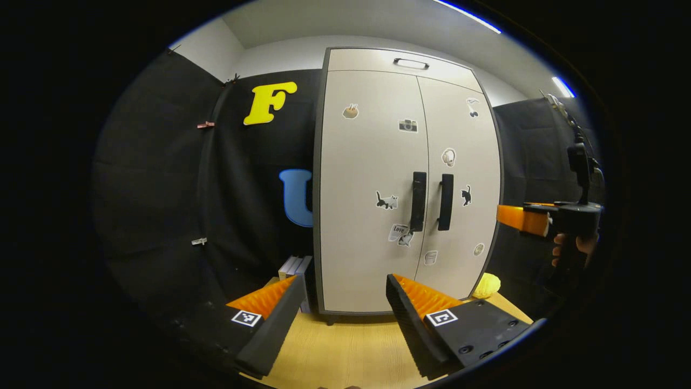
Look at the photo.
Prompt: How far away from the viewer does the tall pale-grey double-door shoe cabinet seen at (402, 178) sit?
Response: 0.371 m

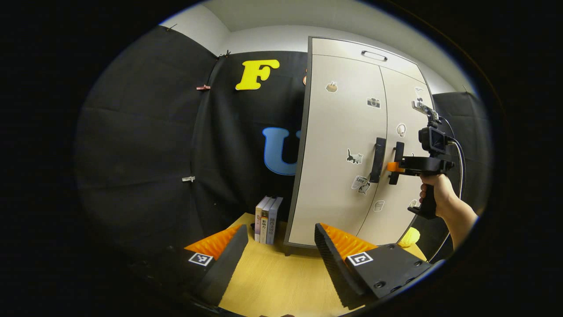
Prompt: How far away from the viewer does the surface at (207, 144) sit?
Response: 0.806 m

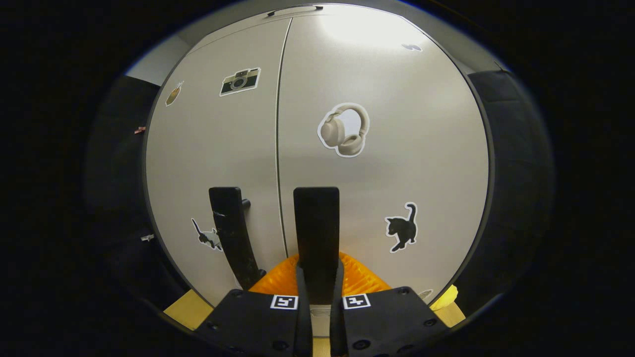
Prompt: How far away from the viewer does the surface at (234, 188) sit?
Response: 0.104 m

